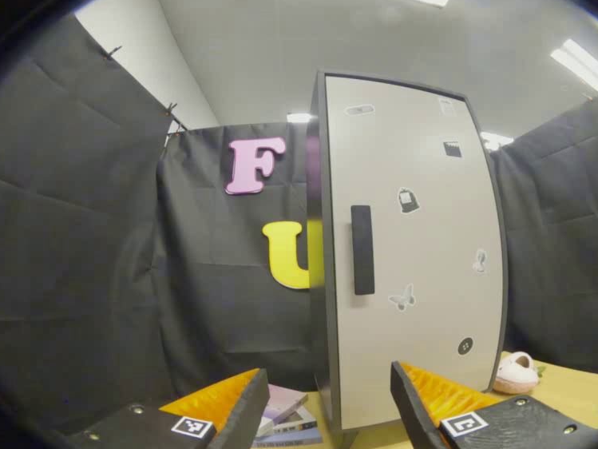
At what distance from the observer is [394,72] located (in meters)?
2.01

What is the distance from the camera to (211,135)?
1.34m

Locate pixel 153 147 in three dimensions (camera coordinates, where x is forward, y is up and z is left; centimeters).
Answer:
(113.0, 45.9, 77.1)

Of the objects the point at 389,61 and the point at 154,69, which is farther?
the point at 389,61

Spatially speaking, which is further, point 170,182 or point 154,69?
point 154,69

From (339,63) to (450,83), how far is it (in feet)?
3.77

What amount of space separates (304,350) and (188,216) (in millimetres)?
849

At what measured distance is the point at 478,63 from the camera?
1.46 m

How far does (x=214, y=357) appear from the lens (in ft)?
3.03

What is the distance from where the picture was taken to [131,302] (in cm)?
81.6

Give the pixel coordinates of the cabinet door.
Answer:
(420, 264)

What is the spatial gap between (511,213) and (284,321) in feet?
4.49

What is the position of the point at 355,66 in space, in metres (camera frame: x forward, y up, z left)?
(2.049, 1.800, -0.513)

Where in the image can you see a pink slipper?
(516, 373)

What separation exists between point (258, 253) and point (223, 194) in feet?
1.23

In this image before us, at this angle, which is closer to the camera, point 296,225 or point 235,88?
point 296,225

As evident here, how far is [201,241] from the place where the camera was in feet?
3.59

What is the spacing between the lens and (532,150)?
0.99 m

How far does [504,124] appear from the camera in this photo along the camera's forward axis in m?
2.19
